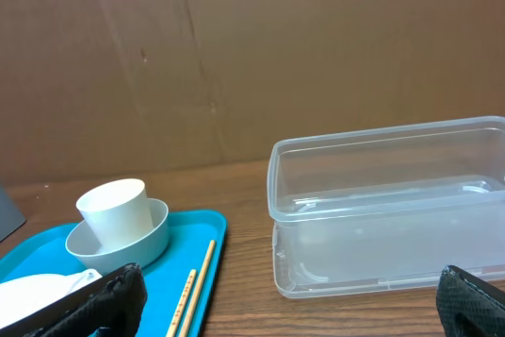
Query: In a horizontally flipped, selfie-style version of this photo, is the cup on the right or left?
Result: right
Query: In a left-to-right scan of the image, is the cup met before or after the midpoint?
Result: before
